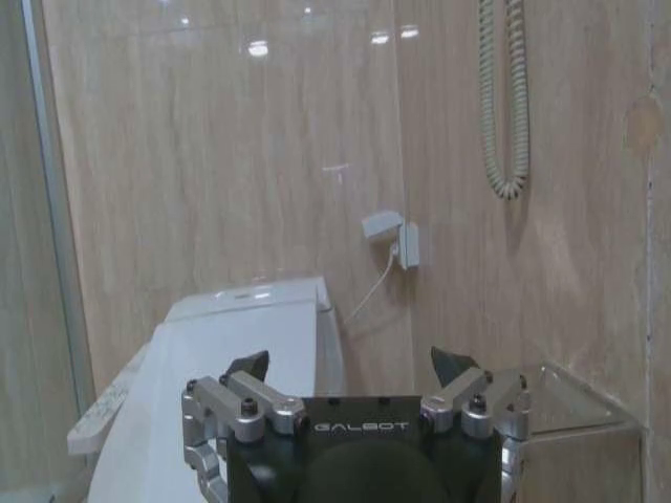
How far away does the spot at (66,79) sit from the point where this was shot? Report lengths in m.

It's 1.025 metres away.

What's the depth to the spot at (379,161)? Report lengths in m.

Somewhere near 1.017 metres.

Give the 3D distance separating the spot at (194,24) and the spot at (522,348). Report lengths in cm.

~109.6 centimetres

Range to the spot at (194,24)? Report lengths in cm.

Estimated at 103.1 centimetres.

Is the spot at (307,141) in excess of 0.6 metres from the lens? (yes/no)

Yes.

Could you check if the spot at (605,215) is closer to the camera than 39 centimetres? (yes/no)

Yes.

